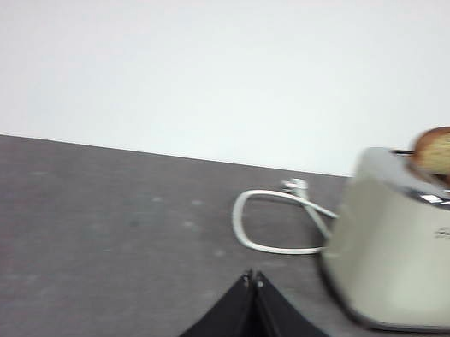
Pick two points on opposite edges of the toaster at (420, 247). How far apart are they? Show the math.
Physical size ~ 18.8 cm
Opposite edges: (420, 168), (420, 330)
Apparent size = 330 - 168 = 162 px
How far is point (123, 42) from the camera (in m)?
0.697
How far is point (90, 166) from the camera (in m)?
0.690
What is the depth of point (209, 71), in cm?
75.0
